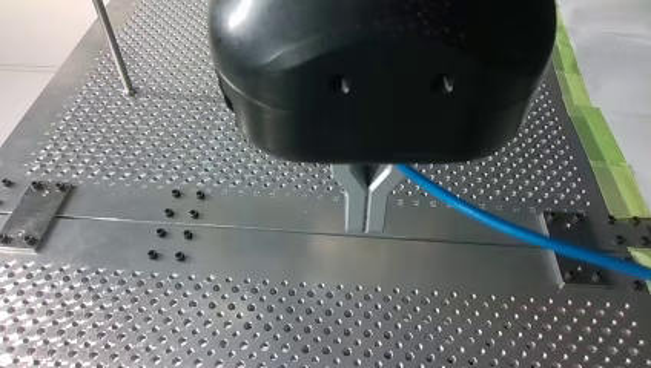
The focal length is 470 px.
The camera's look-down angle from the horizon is 48 degrees.
